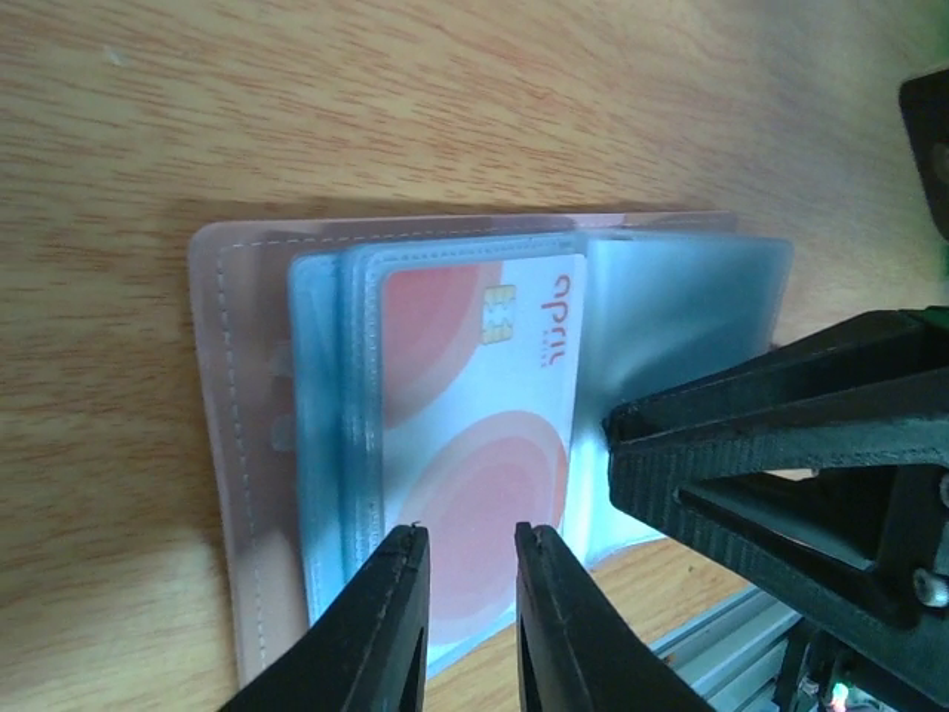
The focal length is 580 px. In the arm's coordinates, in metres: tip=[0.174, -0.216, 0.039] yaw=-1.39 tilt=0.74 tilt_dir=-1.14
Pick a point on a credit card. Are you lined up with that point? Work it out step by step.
Credit card: pixel (475, 401)
Where the gripper would land if lowered vertically: (409, 510)
Error right in the image ≈ 0.016 m
Error up in the image ≈ 0.018 m
Image right, in the arm's axes = (cos(yaw), sin(yaw)) = (cos(-1.39), sin(-1.39)) = (0.180, -0.984)
Image up, in the arm's axes = (-sin(yaw), cos(yaw)) = (0.984, 0.180)
Move = error right * image right + error up * image up = 0.016 * (0.180, -0.984) + 0.018 * (0.984, 0.180) = (0.021, -0.013) m
Target = tip + move = (0.174, -0.216) + (0.021, -0.013) = (0.195, -0.229) m
Length of the move = sqrt(0.021^2 + (-0.013)^2) = 0.025 m
Lined up (within 0.02 m)? 0.025 >= 0.02, so no
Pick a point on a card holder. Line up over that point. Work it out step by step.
Card holder: pixel (223, 445)
Where the gripper would land if lowered vertically: (409, 510)
Error right in the image ≈ -0.028 m
Error up in the image ≈ 0.016 m
Image right, in the arm's axes = (cos(yaw), sin(yaw)) = (cos(-1.39), sin(-1.39)) = (0.180, -0.984)
Image up, in the arm's axes = (-sin(yaw), cos(yaw)) = (0.984, 0.180)
Move = error right * image right + error up * image up = -0.028 * (0.180, -0.984) + 0.016 * (0.984, 0.180) = (0.011, 0.030) m
Target = tip + move = (0.174, -0.216) + (0.011, 0.030) = (0.185, -0.186) m
Length of the move = sqrt(0.011^2 + 0.030^2) = 0.032 m
Already lined up (within 0.02 m)? 0.032 >= 0.02, so no
